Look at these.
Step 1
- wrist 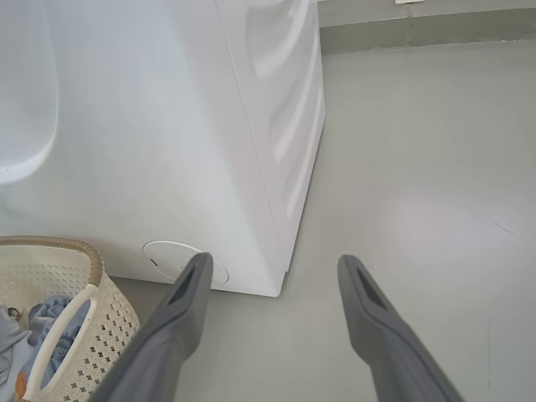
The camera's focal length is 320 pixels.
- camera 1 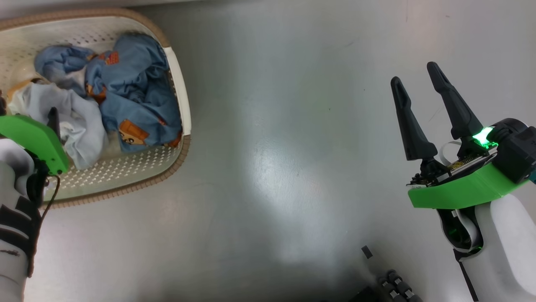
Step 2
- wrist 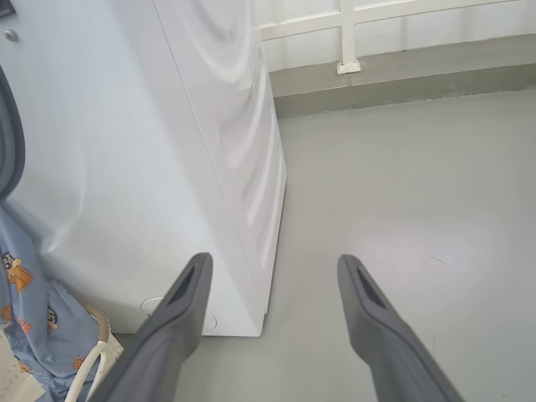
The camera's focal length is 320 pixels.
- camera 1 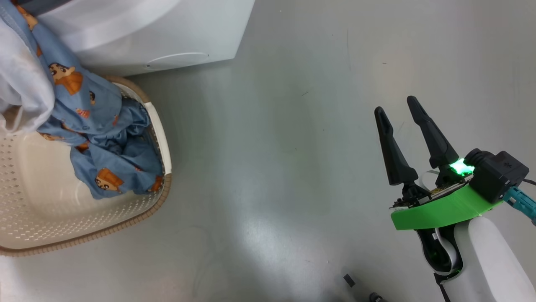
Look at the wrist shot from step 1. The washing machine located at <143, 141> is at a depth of 23.2 centimeters.
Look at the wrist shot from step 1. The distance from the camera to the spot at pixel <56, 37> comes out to 18.5 centimeters.
